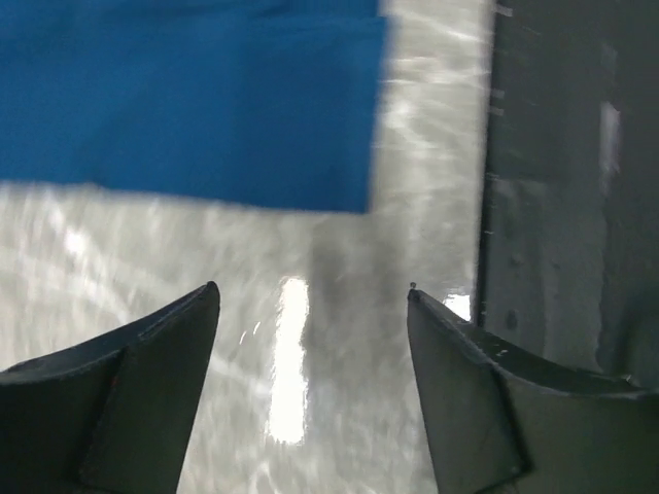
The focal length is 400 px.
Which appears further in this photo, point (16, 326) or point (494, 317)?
point (16, 326)

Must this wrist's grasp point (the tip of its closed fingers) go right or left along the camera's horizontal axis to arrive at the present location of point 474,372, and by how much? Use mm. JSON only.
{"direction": "right", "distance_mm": 36}

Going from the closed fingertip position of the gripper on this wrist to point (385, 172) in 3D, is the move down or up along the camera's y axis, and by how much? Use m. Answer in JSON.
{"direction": "up", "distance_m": 0.065}

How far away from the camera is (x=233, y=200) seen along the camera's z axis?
25.5cm

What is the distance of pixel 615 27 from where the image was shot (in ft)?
0.766

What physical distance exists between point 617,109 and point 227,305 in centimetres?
25.9

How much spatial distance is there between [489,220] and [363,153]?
0.086 m

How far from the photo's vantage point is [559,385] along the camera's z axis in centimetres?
6.7

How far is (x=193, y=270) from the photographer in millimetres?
259

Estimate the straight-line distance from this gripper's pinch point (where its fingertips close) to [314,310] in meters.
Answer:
0.101

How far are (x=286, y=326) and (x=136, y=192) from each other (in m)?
0.133

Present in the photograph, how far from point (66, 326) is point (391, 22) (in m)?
0.292

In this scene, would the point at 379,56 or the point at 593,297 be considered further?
the point at 379,56

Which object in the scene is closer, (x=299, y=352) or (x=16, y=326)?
(x=299, y=352)

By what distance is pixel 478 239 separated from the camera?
240mm

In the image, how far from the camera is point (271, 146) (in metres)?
0.252

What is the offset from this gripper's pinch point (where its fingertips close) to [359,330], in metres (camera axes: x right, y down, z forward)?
(0.025, 0.032, 0.096)

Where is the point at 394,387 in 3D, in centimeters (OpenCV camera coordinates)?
(4.0, 8.2, 24.1)

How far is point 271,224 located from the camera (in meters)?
0.255

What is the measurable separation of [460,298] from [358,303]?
6.1cm

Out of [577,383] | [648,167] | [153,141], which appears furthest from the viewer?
[153,141]

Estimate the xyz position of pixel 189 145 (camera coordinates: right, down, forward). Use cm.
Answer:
(-8.9, -6.7, 25.9)

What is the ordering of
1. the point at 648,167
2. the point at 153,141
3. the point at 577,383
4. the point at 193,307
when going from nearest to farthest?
the point at 577,383, the point at 193,307, the point at 648,167, the point at 153,141

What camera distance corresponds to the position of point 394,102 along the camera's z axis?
0.251 meters

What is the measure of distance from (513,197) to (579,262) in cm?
5.2

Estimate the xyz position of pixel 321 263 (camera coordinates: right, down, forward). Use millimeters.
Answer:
(-4, 9, 250)

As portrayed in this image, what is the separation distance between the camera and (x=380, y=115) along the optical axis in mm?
252
